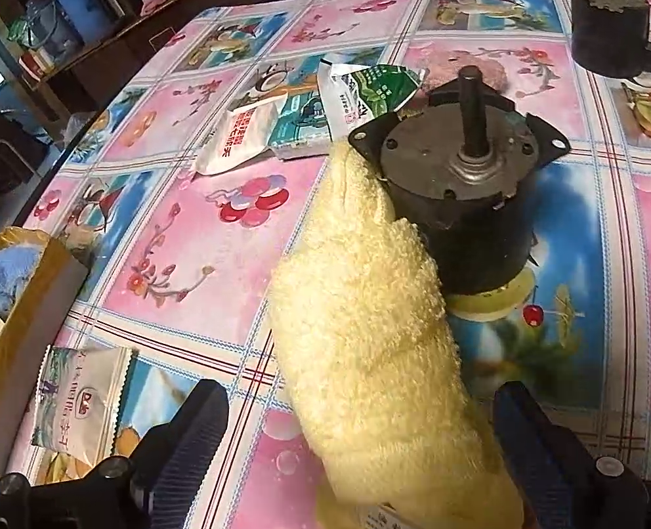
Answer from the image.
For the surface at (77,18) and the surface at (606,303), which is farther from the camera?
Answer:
surface at (77,18)
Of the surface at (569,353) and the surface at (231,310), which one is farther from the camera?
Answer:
surface at (231,310)
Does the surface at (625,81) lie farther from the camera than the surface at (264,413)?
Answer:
yes
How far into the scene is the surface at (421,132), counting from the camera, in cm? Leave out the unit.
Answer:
14.0
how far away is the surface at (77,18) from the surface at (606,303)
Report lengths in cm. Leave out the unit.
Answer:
189.3
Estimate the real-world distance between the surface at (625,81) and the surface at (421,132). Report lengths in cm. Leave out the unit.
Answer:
19.2
